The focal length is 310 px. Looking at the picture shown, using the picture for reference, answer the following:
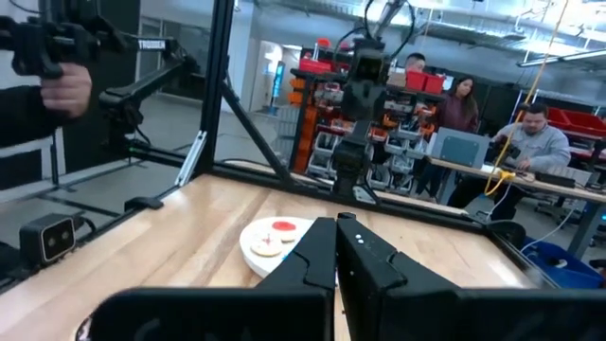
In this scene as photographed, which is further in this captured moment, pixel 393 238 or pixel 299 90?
pixel 299 90

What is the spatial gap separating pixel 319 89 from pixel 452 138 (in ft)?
6.296

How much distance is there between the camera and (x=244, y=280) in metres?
0.405

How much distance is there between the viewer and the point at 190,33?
4231 mm

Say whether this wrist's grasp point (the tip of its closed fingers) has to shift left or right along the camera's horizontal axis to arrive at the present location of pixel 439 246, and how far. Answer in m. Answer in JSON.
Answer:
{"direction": "right", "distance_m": 0.267}

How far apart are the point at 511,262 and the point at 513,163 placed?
2148 millimetres

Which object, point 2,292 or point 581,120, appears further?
point 581,120

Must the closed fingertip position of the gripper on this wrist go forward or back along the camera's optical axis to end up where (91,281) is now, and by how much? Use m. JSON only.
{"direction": "forward", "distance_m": 0.240}

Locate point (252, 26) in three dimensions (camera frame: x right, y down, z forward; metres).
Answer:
(-0.750, -2.082, 4.380)

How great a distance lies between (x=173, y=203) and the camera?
0.583m

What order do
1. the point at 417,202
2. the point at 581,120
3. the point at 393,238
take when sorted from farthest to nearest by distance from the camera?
the point at 581,120
the point at 417,202
the point at 393,238

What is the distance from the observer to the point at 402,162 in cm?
216.8

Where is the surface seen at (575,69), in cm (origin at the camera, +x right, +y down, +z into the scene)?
(356.0, -134.2, 398.0)

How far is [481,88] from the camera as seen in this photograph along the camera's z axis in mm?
3922

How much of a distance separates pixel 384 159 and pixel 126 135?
1.805m

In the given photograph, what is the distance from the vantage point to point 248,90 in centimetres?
448.9

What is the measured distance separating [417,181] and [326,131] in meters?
0.790

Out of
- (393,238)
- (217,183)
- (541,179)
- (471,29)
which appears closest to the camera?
(393,238)

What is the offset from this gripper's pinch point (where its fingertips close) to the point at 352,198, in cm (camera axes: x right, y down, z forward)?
(10.8, 4.7, 64.2)

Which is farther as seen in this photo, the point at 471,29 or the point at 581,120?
the point at 471,29

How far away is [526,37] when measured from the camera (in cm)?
410.3

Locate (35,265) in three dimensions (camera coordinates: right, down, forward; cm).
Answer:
(-31.0, 10.8, 34.9)

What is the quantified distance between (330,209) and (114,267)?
44.6cm

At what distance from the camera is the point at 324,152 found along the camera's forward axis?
2.404 meters

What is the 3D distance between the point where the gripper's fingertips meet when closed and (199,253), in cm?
38.6

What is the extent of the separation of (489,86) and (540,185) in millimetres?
2272

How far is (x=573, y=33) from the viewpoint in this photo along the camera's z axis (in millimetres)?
3920
